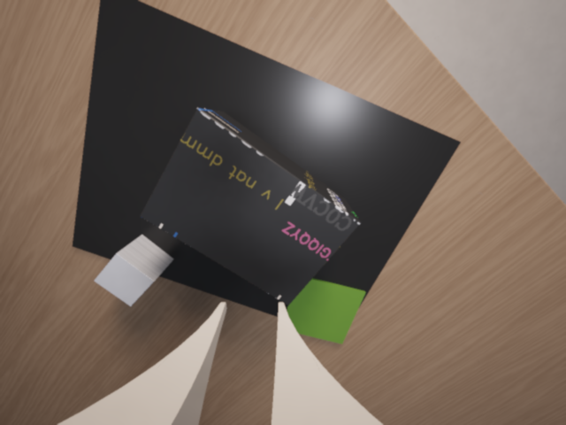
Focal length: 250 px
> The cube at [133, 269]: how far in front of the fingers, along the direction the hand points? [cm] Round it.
11 cm
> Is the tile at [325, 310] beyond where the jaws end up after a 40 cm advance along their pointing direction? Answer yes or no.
no
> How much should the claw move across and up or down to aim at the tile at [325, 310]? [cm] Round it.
right: 6 cm; down: 14 cm
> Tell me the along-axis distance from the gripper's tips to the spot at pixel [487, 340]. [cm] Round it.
15 cm
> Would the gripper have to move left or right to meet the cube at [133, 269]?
left
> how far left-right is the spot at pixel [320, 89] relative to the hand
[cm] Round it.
right: 5 cm
